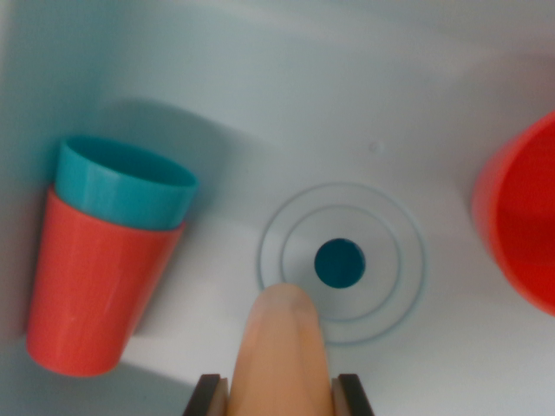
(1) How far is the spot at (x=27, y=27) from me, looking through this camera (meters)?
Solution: About 0.13m
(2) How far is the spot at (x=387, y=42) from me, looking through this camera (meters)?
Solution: About 0.17m
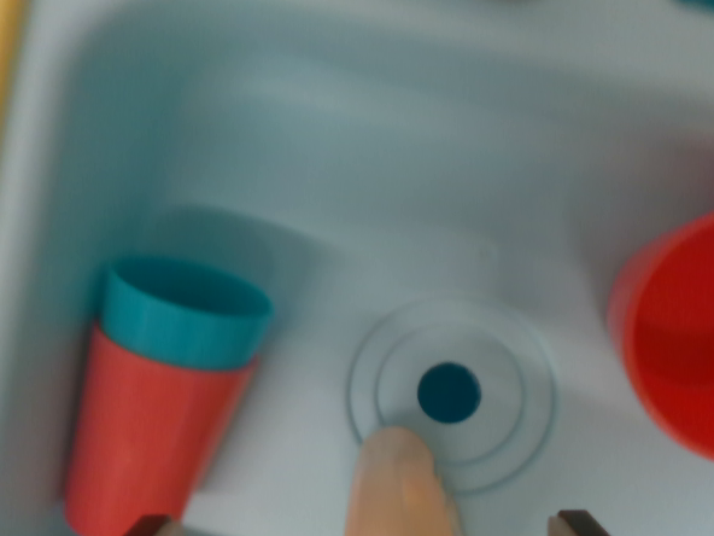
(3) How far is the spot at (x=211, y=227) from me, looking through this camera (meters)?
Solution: About 0.21m
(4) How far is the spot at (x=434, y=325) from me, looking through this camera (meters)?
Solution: About 0.21m
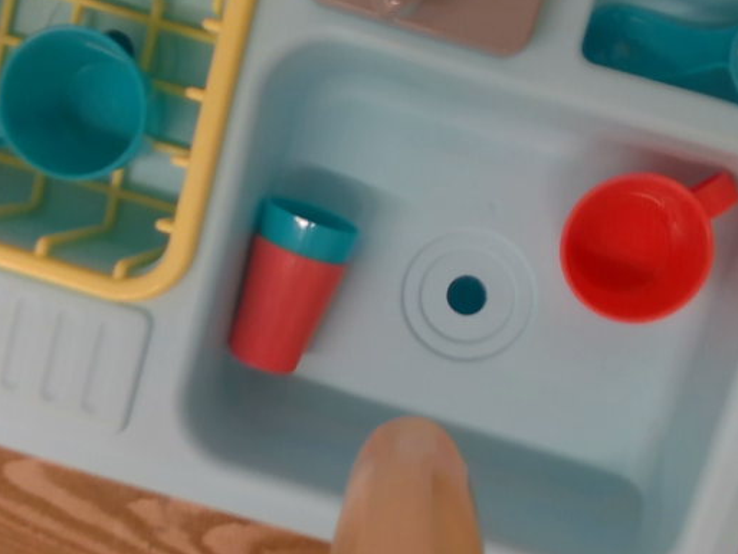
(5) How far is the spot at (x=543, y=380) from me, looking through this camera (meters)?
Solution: About 0.39m
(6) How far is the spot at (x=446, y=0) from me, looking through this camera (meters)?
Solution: About 0.30m
